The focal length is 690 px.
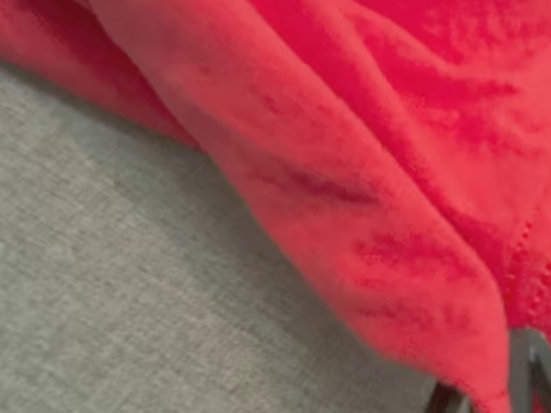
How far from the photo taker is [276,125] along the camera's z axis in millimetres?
134

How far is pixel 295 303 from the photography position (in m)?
0.140

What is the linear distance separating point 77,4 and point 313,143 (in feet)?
0.231

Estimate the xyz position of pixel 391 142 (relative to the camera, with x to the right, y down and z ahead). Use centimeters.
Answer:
(2.3, -1.3, 13.8)

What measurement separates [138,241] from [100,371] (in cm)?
2.8

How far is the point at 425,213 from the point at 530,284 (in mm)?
25

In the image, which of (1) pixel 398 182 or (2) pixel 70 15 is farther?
(2) pixel 70 15

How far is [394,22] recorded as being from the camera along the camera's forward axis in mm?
165

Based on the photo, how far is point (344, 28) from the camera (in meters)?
0.149

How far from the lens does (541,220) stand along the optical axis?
0.128 meters

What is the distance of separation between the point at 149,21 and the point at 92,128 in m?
0.028

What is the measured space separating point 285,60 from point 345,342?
56 mm

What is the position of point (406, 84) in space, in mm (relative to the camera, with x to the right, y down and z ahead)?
(29, -27, 153)

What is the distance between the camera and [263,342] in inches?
5.28

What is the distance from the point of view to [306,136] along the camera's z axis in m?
0.131

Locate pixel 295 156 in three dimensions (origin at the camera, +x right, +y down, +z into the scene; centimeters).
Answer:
(0.4, -0.9, 13.2)

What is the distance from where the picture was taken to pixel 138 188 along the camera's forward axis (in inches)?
5.99

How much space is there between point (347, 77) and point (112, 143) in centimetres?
5.1

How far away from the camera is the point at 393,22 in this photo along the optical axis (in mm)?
164
